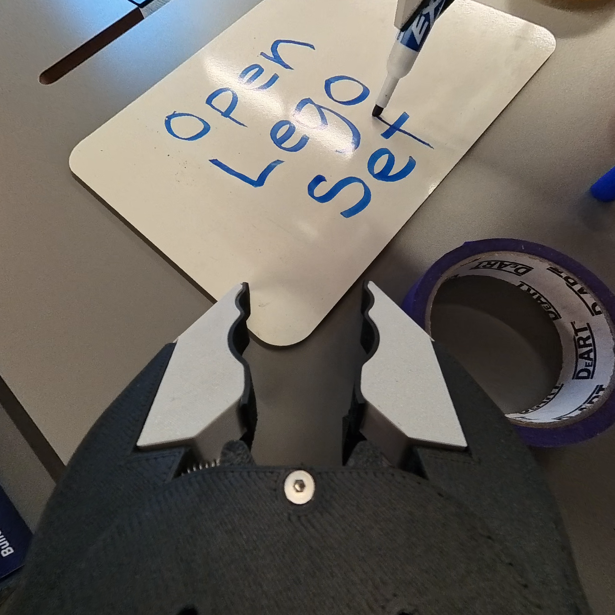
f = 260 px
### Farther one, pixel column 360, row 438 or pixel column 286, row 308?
Pixel column 286, row 308.

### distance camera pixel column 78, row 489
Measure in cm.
5.4 centimetres.

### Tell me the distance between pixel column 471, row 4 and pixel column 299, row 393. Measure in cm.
33.9 centimetres.

